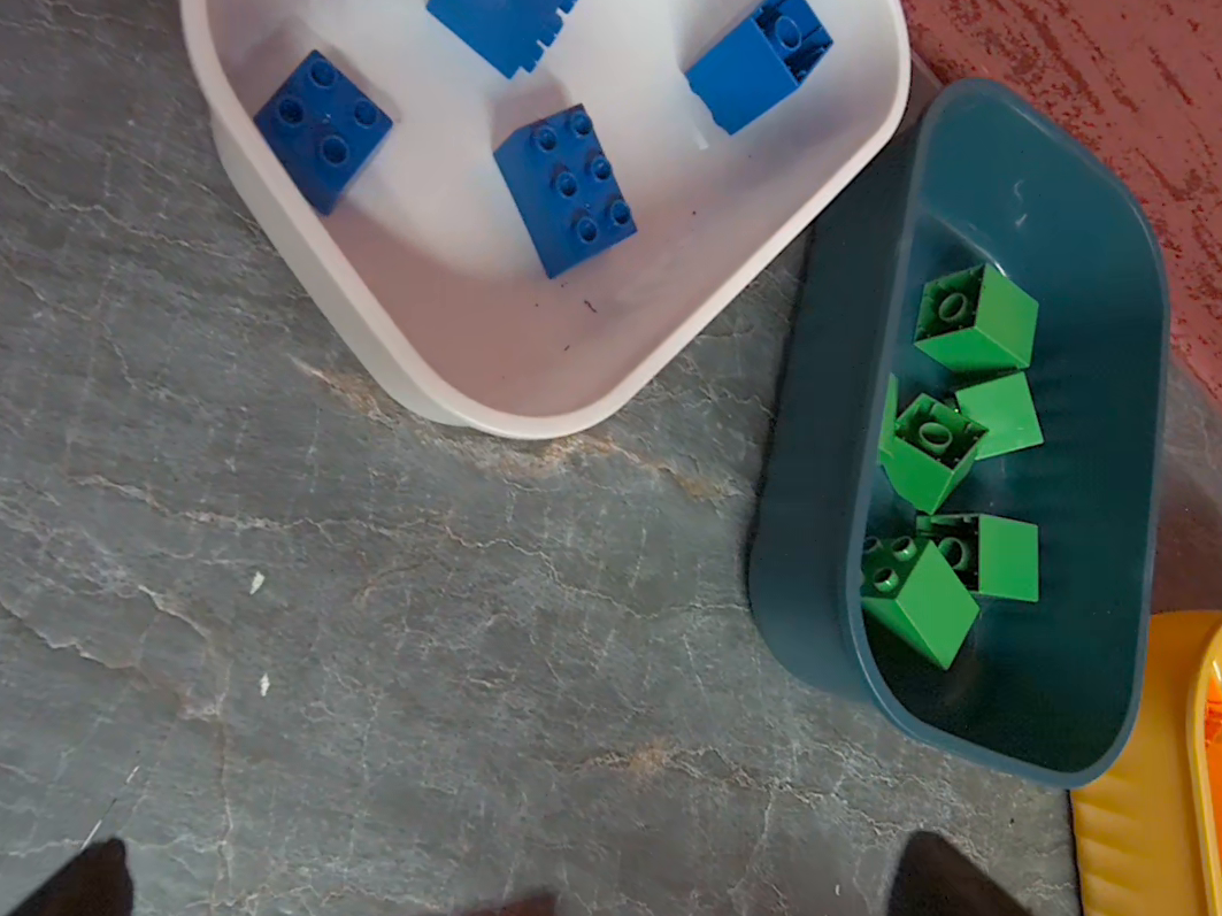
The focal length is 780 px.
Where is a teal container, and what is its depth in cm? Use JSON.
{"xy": [983, 189], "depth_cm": 35.8}
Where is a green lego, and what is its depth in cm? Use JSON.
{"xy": [975, 308], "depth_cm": 34.6}
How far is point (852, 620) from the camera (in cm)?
25.1
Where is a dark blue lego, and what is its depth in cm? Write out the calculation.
Position in the image: (753, 68)
Endpoints: (732, 28), (794, 91)
Size in the image = sqrt((794 - 732)^2 + (91 - 28)^2) = 88 px
Actual size ≈ 3.2 cm
Distance from the camera = focal length * actual size / size in the image = 780 * 3.2 / 88 = 28.4 cm
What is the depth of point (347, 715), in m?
0.247
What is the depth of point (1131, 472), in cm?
33.5
